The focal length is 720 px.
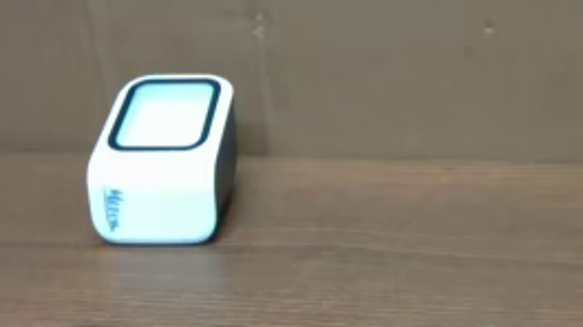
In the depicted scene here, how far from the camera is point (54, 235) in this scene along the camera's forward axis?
552mm

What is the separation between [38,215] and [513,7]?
408 mm

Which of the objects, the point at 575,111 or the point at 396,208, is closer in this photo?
the point at 396,208

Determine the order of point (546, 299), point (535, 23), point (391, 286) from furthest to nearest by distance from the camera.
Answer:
point (535, 23) > point (391, 286) > point (546, 299)

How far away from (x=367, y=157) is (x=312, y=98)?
7.2cm

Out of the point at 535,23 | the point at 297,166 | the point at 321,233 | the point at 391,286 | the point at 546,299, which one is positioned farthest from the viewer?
the point at 297,166

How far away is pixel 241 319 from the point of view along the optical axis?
43.3cm

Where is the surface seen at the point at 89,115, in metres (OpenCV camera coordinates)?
(-0.181, -0.043, 0.688)

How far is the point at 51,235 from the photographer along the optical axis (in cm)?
55.3

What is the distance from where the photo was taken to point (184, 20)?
63.2 centimetres

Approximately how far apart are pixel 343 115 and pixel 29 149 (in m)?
0.304

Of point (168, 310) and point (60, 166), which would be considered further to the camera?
point (60, 166)

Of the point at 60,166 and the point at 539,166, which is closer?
the point at 539,166

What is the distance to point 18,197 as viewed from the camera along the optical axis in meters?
0.615

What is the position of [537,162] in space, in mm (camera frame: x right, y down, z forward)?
(216, -1, 605)

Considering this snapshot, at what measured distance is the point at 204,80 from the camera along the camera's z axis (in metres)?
0.574

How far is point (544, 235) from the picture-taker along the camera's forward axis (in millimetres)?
492

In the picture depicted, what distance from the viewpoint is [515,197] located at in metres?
0.545

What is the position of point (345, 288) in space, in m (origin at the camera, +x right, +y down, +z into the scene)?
(0.035, 0.079, 0.453)

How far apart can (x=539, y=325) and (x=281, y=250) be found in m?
0.186

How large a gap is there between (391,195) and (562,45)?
0.611 feet

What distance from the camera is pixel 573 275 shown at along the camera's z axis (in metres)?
0.442

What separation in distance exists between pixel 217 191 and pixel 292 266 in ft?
0.265
